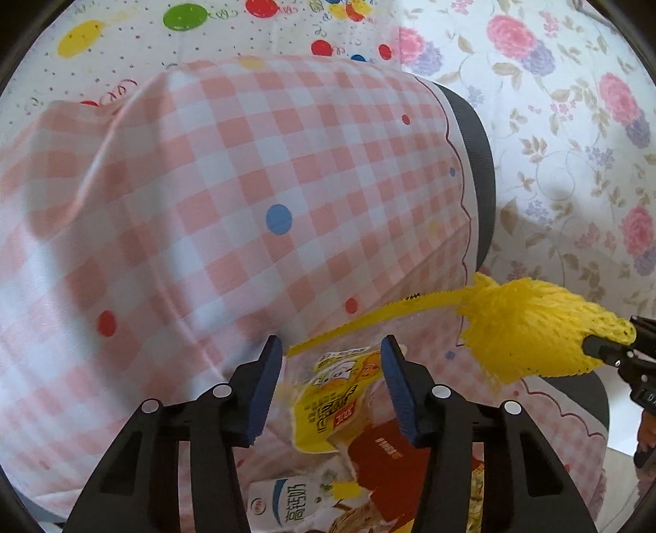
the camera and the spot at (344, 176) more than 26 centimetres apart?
no
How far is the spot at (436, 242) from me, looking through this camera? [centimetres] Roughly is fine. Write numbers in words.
twenty-two centimetres
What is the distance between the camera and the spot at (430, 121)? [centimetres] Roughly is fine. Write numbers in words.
twenty centimetres
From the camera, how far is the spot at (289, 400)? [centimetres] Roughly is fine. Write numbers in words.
fifteen centimetres
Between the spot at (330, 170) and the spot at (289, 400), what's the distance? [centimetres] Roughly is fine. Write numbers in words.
fifteen centimetres
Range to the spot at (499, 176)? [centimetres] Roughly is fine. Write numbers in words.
forty-two centimetres
